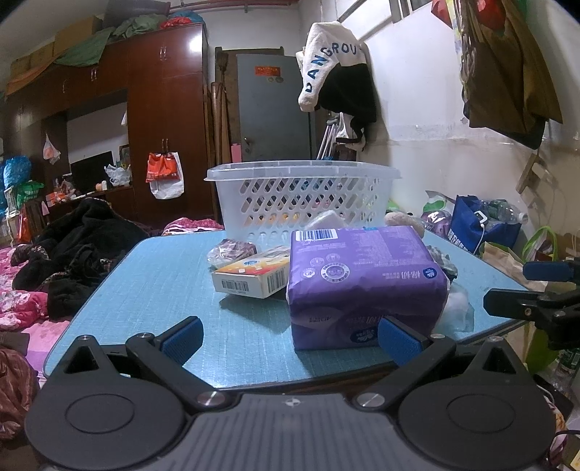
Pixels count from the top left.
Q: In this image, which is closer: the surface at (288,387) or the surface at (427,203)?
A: The surface at (288,387)
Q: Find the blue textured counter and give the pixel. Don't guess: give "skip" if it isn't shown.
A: (152,275)
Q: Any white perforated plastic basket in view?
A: Yes
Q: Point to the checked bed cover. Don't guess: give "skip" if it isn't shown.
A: skip
